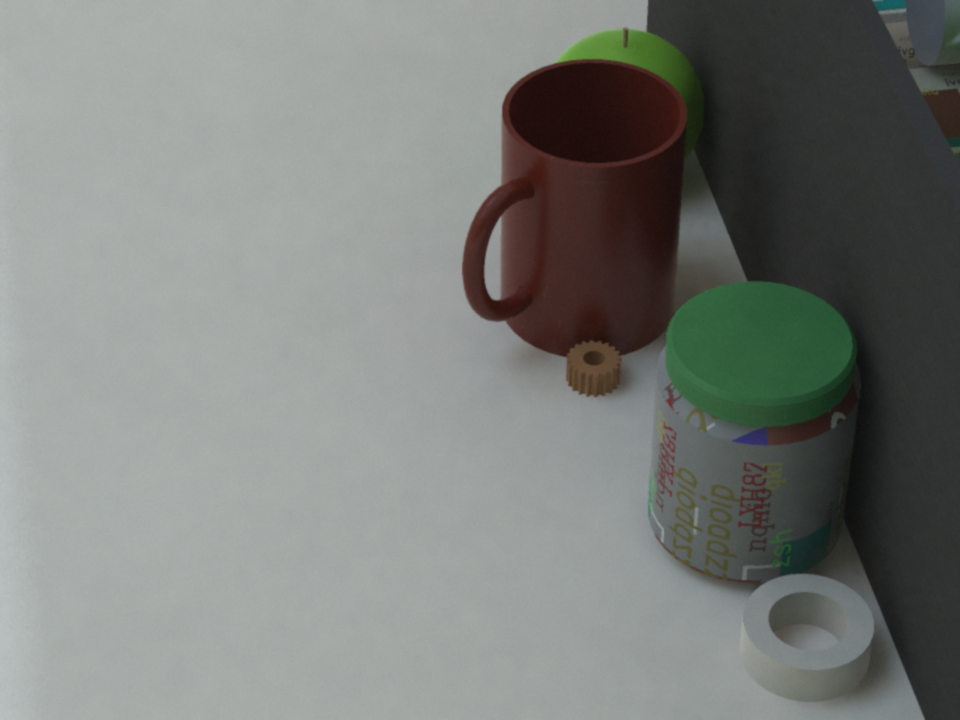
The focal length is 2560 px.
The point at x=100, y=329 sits 119.0 cm from the camera.
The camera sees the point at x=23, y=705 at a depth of 101.6 cm.
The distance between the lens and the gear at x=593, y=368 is 115.0 cm.
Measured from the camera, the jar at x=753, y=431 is 100.9 cm away.
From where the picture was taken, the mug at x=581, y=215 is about 112.0 cm away.
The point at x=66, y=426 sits 114.0 cm from the camera.
